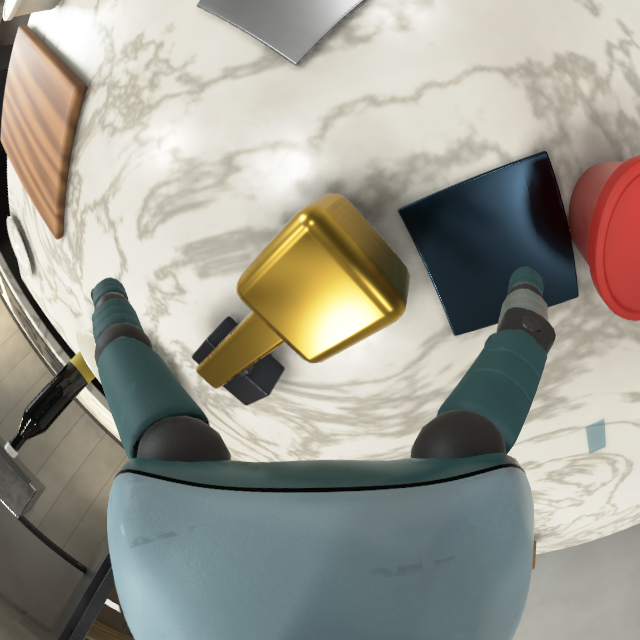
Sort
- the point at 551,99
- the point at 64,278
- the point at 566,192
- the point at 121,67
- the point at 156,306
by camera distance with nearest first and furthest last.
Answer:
the point at 551,99 → the point at 566,192 → the point at 121,67 → the point at 156,306 → the point at 64,278

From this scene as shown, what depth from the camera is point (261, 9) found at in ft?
0.32

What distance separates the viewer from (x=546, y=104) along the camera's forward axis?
8.8 cm

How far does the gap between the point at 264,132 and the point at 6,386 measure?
97.37 inches

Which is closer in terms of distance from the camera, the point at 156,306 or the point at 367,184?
the point at 367,184

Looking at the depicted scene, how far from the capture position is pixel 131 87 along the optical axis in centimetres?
15.1

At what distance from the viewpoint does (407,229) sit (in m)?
0.17

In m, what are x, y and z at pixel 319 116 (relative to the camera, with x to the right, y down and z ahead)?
(0.000, -0.124, 0.141)

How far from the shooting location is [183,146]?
0.582 feet

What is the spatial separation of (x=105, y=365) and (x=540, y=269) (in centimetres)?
22.1

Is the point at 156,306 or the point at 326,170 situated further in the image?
the point at 156,306

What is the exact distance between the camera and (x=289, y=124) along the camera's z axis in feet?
0.49

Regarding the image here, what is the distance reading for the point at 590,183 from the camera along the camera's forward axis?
89 mm

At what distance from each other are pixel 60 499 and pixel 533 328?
2.41 m

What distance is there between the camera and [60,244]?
12.99 inches

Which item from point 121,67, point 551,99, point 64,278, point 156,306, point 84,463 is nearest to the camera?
point 551,99

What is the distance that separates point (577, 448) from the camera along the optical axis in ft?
0.72

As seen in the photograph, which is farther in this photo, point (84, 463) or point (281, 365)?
point (84, 463)

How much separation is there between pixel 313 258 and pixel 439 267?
91 mm

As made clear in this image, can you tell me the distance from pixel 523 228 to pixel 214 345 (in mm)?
256

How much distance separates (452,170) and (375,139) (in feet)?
0.16

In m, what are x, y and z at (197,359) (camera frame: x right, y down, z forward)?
(-0.124, 0.040, 0.266)

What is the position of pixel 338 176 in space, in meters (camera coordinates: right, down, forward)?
(0.012, -0.090, 0.162)
